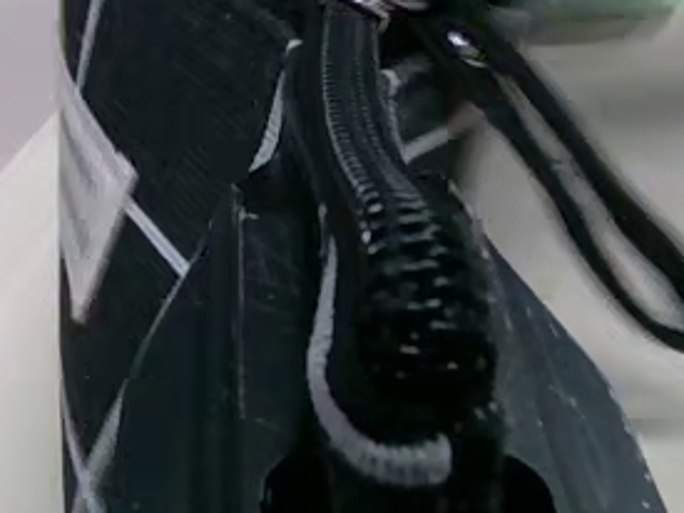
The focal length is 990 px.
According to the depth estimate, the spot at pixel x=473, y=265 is 2.7 in from the camera.
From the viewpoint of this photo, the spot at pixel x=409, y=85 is 4.3 in away.
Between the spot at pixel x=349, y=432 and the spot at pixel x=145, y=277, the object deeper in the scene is the spot at pixel x=145, y=277.
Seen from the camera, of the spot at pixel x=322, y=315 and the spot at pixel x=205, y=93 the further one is the spot at pixel x=205, y=93.
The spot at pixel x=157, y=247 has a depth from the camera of 5.0 in.
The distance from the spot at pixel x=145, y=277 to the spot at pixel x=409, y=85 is 1.8 in.
